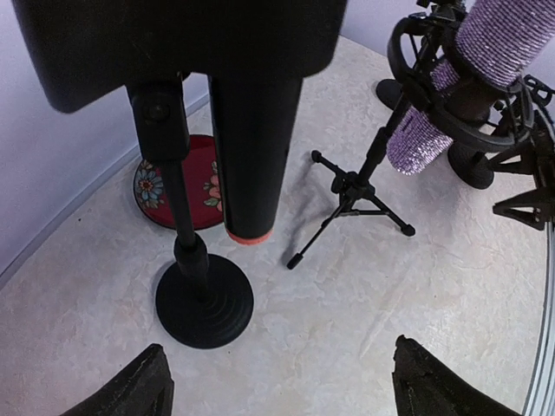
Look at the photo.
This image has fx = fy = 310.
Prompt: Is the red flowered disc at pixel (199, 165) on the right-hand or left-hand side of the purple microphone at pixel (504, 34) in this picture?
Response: left

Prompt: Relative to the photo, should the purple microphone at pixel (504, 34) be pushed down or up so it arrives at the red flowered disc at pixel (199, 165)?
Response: down

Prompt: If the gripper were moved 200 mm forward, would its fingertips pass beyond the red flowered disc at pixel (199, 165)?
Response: no

